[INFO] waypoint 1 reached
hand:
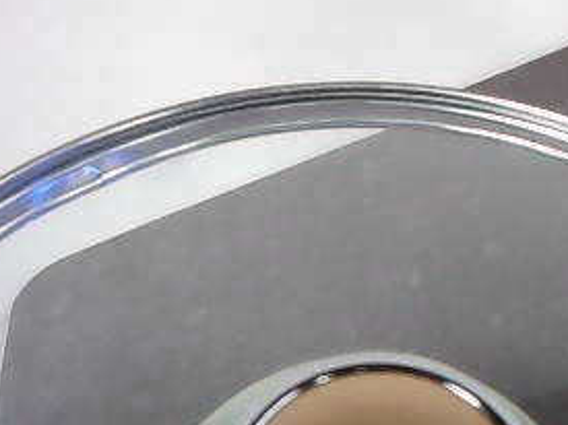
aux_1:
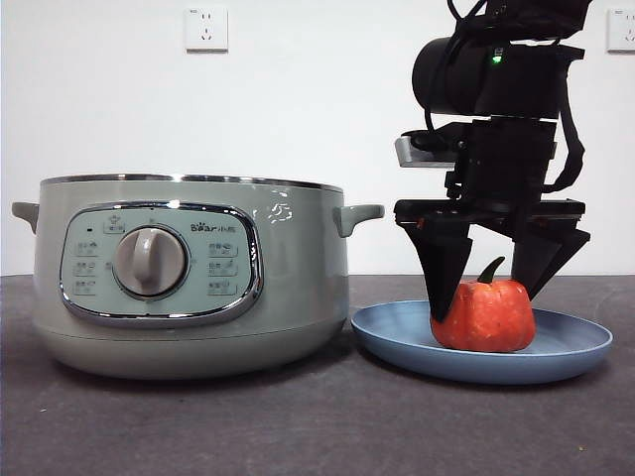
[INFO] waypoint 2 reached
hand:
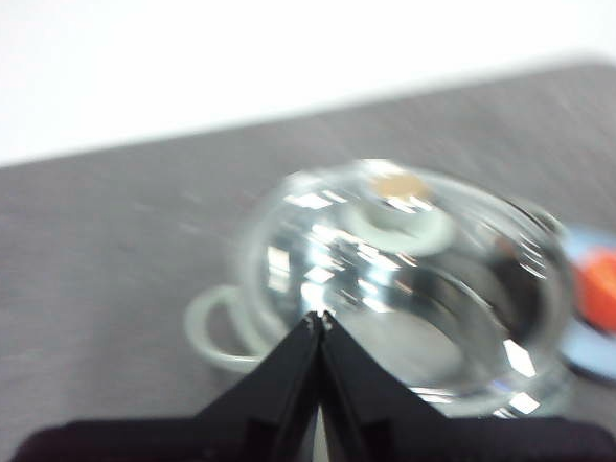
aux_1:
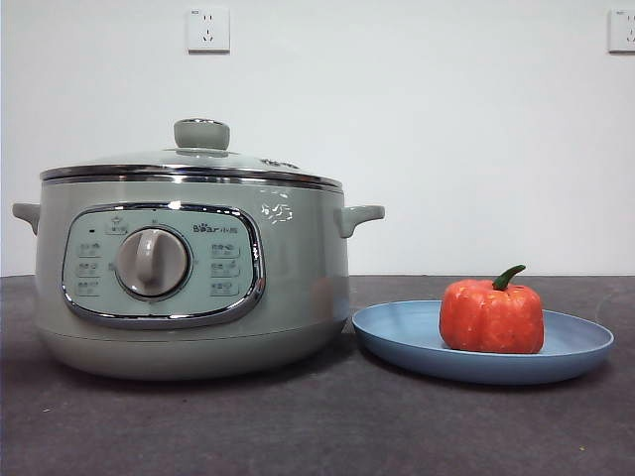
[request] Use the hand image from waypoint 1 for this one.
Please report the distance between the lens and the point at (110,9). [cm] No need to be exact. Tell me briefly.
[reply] It's roughly 78 cm from the lens.
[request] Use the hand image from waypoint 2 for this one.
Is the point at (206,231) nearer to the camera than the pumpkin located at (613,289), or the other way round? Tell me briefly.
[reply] The pumpkin located at (613,289) is nearer.
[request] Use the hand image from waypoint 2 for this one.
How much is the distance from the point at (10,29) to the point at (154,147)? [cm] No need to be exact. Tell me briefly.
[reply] Around 24 cm.
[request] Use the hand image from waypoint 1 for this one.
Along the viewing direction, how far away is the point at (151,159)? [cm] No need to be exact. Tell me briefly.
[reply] 16 cm.
